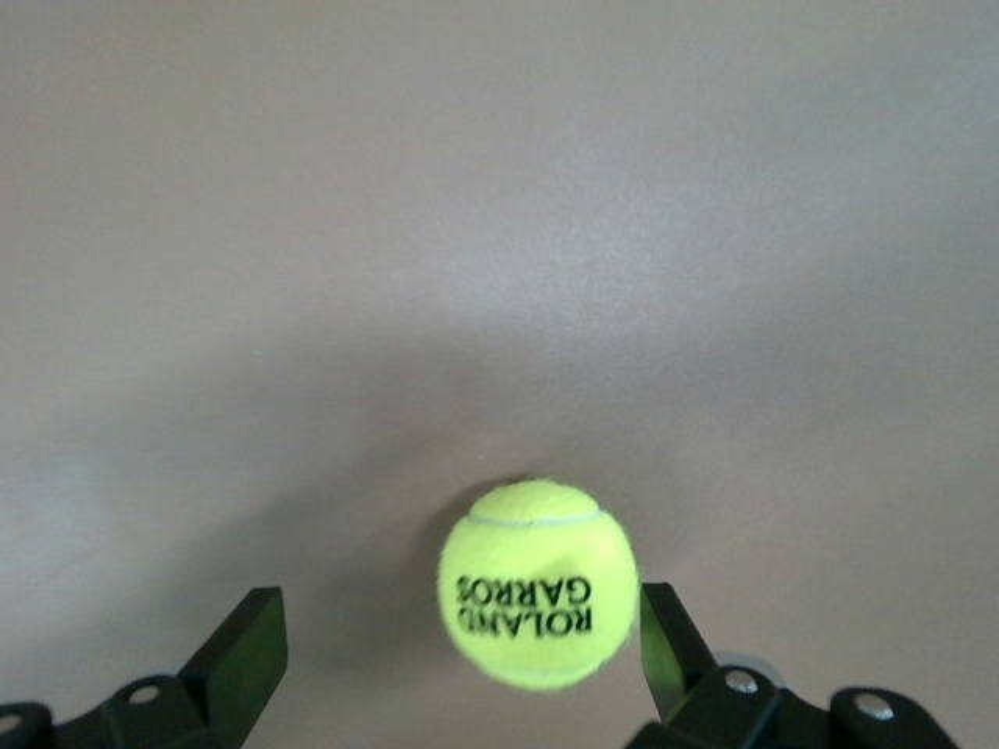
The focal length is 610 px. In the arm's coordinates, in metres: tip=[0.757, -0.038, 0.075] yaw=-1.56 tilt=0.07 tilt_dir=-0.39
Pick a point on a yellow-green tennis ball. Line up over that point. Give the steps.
Yellow-green tennis ball: at (536, 573)
Spot straight below the gripper: (467, 548)
Offset right in the image ≈ 0.023 m
Offset up in the image ≈ -0.005 m
Image right, in the arm's axes = (cos(yaw), sin(yaw)) = (cos(-1.56), sin(-1.56)) = (0.011, -1.000)
Image up, in the arm's axes = (-sin(yaw), cos(yaw)) = (1.000, 0.011)
Move = offset right × image right + offset up × image up = 0.023 × (0.011, -1.000) + (-0.005) × (1.000, 0.011) = (-0.005, -0.023) m
New position = tip + move = (0.757, -0.038) + (-0.005, -0.023) = (0.752, -0.061) m
Distance to move = √((-0.005)² + (-0.023)²) = 0.024 m
Lined up already (within 0.02 m)? 0.024 ≥ 0.02, so no
